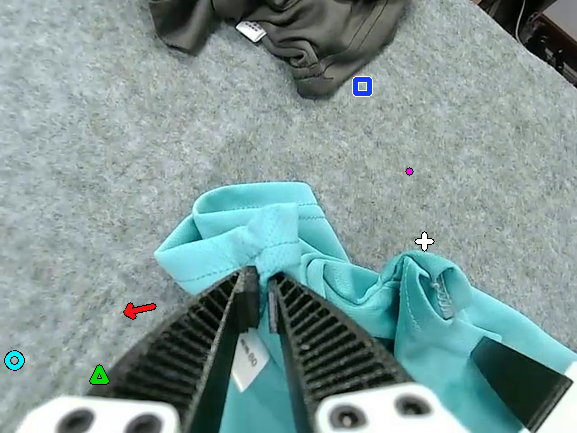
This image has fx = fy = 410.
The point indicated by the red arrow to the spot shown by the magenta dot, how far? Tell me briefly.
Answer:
approx 18.4 centimeters
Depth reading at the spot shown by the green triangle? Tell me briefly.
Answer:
The camera is 17.4 centimeters from the spot shown by the green triangle.
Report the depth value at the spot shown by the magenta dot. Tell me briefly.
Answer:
It's about 26.2 centimeters away.
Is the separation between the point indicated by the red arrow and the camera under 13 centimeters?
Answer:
No.
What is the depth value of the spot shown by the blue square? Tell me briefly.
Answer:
About 27.3 centimeters from the camera.
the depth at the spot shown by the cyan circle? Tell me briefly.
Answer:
Its depth is about 16.7 centimeters.
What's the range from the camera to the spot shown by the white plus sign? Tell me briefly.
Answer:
The depth is 24.4 centimeters.
